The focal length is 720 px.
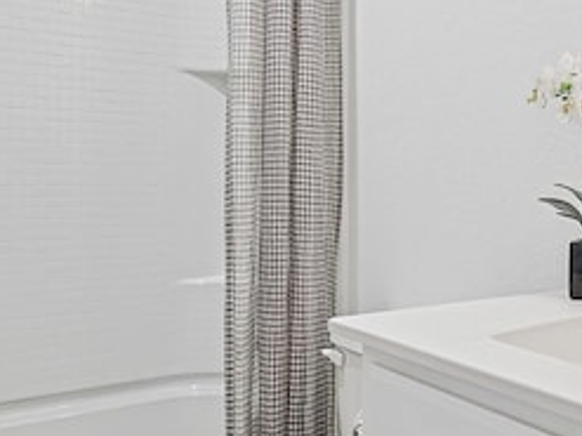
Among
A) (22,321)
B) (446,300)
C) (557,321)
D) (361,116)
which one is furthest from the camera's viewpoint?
(22,321)

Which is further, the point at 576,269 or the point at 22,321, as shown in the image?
the point at 22,321

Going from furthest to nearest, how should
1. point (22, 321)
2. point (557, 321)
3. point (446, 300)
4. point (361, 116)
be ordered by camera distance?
1. point (22, 321)
2. point (361, 116)
3. point (446, 300)
4. point (557, 321)

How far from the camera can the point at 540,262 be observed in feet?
4.30

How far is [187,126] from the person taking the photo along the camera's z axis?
2476 millimetres

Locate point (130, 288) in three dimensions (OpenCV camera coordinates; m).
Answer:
(-0.49, 0.22, 2.40)

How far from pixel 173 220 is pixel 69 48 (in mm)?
623

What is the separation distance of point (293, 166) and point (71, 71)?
3.02ft

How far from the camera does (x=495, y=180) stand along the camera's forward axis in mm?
1404

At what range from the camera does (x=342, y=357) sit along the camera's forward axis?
1611 millimetres

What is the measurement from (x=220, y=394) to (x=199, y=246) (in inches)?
19.3

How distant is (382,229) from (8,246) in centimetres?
112

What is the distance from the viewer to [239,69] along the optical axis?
1.69 metres

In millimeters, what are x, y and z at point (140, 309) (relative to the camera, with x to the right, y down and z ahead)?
(-465, 287, 2411)

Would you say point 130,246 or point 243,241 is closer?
point 243,241

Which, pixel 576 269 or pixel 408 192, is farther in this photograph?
pixel 408 192

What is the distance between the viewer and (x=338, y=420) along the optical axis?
168 cm

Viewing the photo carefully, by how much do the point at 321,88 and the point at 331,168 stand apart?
0.20 m

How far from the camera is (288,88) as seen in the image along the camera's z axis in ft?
5.63

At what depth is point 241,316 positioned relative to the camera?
1.70 metres

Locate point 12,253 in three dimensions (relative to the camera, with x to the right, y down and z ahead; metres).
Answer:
(-0.78, 0.10, 2.22)

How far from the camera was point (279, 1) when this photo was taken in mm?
1694

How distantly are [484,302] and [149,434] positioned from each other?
4.99 feet
